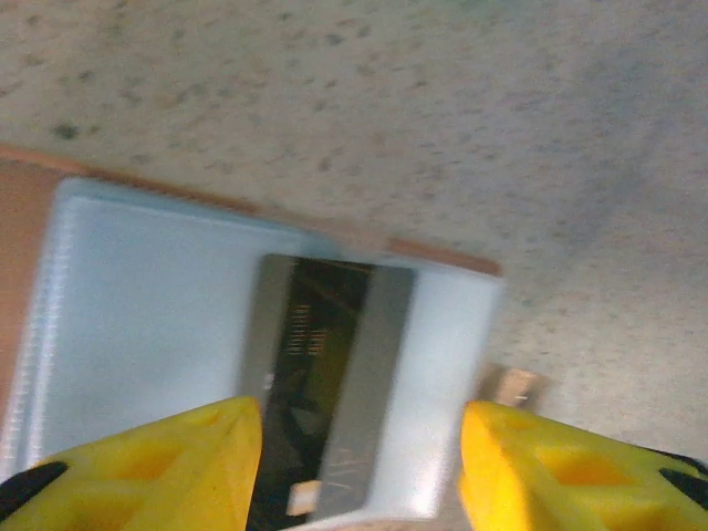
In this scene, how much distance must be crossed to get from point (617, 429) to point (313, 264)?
0.248 m

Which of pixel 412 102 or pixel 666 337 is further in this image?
pixel 666 337

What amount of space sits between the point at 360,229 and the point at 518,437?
0.080 m

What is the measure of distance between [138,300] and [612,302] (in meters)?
0.227

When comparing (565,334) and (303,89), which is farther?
(565,334)

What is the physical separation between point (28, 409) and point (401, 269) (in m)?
0.103

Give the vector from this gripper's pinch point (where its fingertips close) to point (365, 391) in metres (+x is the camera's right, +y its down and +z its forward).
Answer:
(0.002, 0.007, 0.046)

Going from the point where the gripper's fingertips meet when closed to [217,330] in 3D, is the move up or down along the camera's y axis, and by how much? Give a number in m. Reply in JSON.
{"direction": "up", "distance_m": 0.017}

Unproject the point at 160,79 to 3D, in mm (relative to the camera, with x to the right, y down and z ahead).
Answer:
(-45, -43, 99)

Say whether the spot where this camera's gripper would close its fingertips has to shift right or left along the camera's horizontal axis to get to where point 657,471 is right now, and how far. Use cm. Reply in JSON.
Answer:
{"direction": "right", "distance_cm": 4.2}

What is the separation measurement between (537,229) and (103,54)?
0.162m

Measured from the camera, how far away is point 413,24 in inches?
5.13

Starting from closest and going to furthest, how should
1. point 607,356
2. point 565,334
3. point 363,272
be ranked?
1. point 363,272
2. point 565,334
3. point 607,356

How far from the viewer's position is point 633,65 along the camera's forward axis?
0.194 metres

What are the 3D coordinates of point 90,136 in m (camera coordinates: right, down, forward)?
(-0.058, -0.028, 0.094)

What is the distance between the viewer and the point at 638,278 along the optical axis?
238 mm

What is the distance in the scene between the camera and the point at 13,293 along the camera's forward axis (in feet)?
0.304

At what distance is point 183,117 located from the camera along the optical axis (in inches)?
4.06

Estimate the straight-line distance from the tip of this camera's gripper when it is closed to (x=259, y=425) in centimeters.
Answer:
2.2

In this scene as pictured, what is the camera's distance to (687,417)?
1.055 feet

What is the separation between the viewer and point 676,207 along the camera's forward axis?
0.244m

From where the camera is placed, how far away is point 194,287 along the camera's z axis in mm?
106

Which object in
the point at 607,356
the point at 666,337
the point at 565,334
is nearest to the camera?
the point at 565,334

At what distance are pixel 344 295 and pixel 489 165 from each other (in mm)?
77

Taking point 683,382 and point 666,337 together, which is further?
point 683,382

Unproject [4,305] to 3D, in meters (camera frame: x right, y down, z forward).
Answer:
(-0.076, 0.009, 0.092)

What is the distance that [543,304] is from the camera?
196 mm
